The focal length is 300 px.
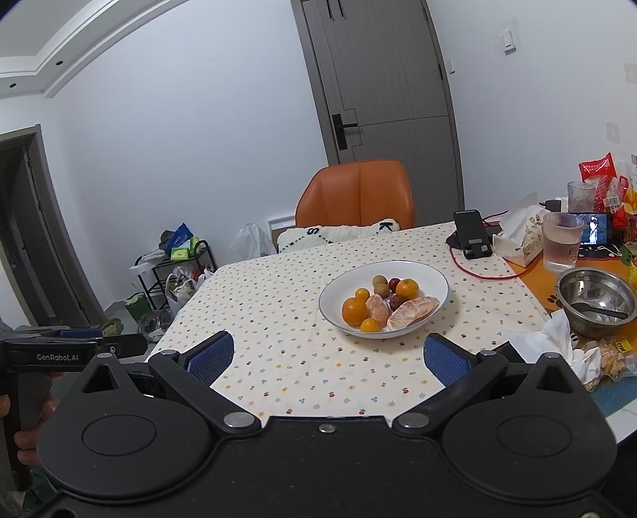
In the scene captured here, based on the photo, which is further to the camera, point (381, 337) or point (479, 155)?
point (479, 155)

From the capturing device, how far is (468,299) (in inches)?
17.60

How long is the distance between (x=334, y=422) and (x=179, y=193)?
2.291 m

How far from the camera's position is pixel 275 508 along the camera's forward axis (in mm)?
34

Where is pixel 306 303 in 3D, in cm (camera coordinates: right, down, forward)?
(-4.0, 7.6, 55.2)

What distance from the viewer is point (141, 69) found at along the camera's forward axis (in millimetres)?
1556

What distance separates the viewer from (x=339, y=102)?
170.2 cm

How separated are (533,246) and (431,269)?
22.6 centimetres

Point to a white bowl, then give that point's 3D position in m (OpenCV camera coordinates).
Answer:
(433, 279), at (0.176, 0.027, 0.472)

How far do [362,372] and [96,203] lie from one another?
2745 mm

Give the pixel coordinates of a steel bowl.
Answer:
(597, 297)

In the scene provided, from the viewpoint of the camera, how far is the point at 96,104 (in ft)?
5.364

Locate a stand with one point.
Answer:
(471, 231)

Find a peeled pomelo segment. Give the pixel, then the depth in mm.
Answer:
[414,312], 413 mm

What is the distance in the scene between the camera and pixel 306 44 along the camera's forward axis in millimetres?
1533

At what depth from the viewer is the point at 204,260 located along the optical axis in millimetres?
2087

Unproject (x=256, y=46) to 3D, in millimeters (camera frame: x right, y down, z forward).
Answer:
(-473, -1430, 1546)

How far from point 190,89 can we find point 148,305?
1.690m

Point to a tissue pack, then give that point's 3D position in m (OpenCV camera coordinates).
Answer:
[517, 235], at (0.361, -0.052, 0.481)

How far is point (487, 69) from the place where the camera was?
1065mm

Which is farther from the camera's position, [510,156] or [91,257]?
[91,257]

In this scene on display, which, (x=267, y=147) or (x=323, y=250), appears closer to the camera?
(x=323, y=250)
